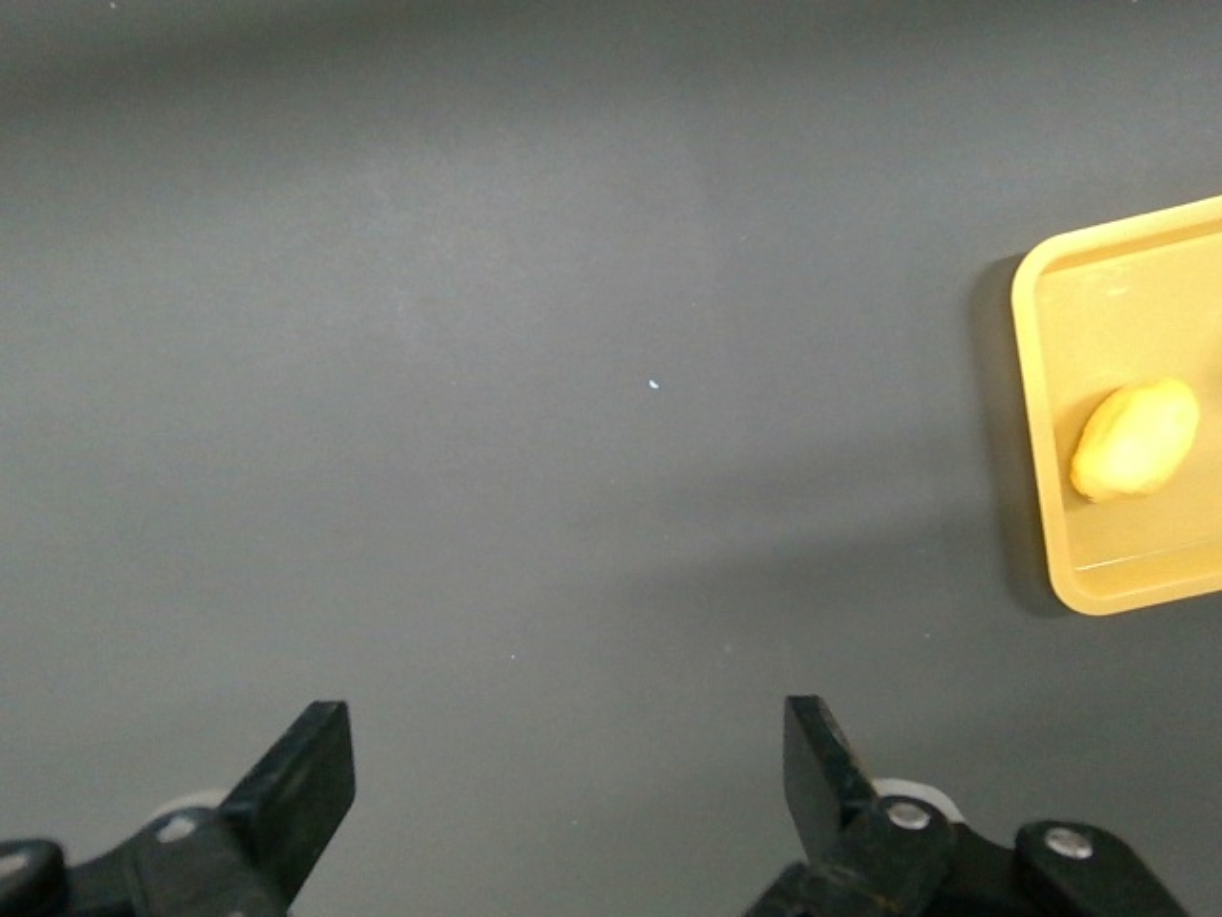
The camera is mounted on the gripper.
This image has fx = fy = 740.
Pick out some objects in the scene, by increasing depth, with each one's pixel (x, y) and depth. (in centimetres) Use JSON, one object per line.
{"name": "yellow lemon", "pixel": [1140, 434], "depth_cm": 47.4}
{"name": "yellow plastic tray", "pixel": [1096, 310], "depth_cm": 50.4}

